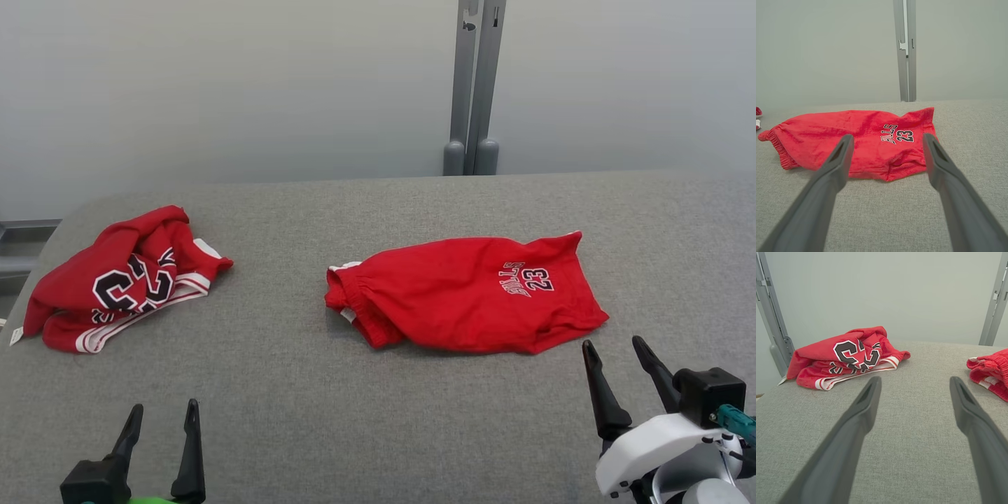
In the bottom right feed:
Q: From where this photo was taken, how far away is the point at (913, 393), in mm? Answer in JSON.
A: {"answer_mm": 307}
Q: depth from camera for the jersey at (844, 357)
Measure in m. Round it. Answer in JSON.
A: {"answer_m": 0.33}
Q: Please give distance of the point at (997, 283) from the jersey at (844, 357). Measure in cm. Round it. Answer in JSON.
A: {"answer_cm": 73}
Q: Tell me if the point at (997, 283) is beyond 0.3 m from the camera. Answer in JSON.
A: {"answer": true}
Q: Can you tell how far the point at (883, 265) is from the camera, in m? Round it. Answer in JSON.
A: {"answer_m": 0.69}
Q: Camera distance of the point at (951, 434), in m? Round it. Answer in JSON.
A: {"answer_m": 0.24}
